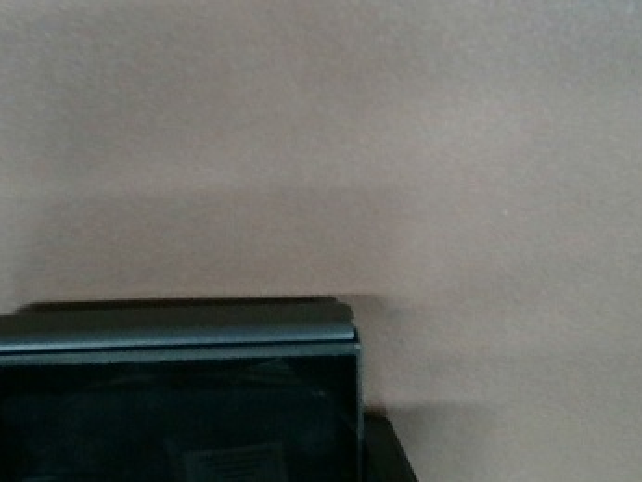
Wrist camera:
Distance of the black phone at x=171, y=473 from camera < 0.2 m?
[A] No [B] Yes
[B] Yes
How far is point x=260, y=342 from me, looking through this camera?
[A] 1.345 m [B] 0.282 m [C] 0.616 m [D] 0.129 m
[D] 0.129 m
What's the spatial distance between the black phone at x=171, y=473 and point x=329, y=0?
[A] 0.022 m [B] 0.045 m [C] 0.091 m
[C] 0.091 m
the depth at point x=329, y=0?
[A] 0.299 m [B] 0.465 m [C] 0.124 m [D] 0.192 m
[C] 0.124 m
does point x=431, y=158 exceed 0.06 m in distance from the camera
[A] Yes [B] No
[A] Yes
